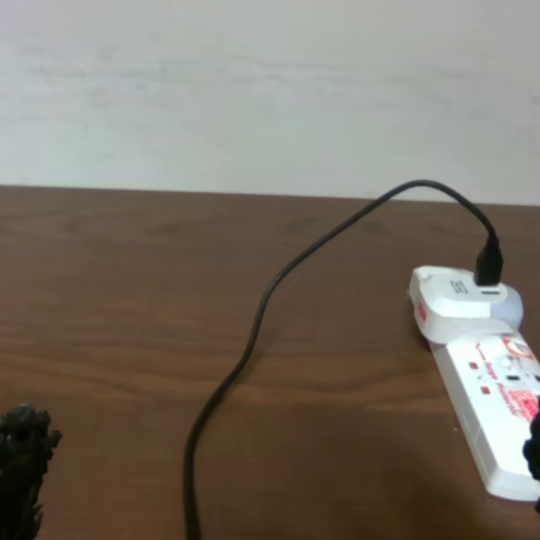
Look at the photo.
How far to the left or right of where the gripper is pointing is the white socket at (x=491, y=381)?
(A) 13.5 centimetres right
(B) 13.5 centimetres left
(A)
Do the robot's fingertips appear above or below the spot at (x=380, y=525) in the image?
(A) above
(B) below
(A)
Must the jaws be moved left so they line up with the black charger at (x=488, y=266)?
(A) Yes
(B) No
(B)
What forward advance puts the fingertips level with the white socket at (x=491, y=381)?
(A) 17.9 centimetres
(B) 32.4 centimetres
(A)
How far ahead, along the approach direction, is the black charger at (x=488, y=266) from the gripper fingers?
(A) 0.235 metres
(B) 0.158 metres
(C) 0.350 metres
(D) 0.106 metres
(A)
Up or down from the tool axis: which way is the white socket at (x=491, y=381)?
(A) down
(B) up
(A)
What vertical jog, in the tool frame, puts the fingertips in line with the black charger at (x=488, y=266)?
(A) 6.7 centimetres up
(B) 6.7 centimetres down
(B)
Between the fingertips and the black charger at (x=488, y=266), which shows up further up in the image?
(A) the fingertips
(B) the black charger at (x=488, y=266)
(B)
